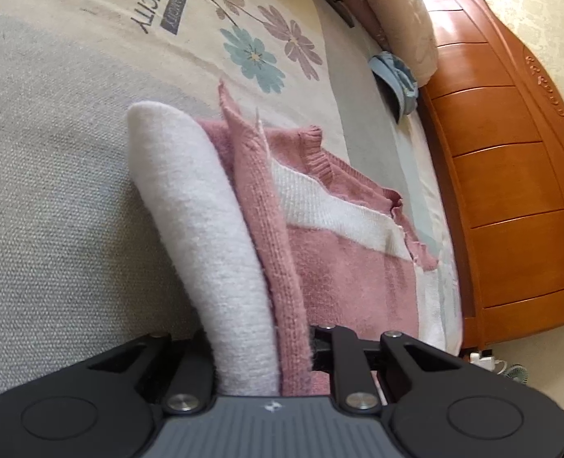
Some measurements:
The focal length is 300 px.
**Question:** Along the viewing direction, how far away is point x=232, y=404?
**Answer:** 6.0 cm

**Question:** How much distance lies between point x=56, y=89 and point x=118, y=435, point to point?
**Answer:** 12.3 cm

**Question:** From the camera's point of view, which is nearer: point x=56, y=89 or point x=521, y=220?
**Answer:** Point x=56, y=89

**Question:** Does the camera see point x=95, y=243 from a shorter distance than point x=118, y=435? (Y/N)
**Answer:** N

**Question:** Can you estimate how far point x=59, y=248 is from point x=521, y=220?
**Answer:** 108.4 cm

